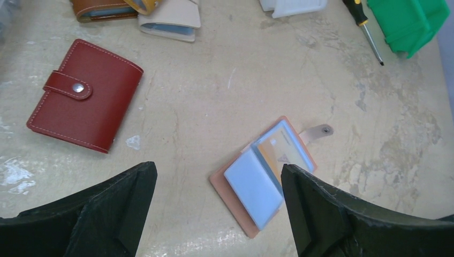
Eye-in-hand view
[INFO] end effector lateral offset to the brown wallet near 104,12 (mm; positive means right): -139
[INFO] axial distance tip to the brown wallet near 104,12 (mm): 199
[INFO] fingertips to the card holder near 81,109 (mm): 171
